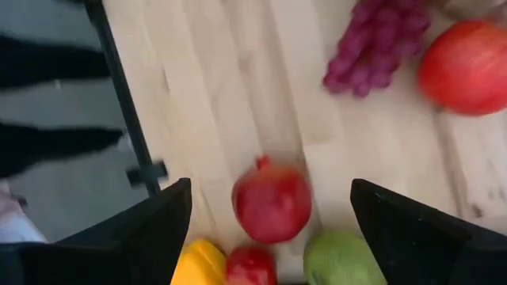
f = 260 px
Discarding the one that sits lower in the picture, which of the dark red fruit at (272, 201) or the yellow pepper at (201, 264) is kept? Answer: The dark red fruit
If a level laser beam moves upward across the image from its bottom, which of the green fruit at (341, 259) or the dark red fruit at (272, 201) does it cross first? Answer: The green fruit
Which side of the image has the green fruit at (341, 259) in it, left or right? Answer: Right
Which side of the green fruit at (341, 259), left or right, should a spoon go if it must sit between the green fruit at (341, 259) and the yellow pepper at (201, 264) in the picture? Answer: Left
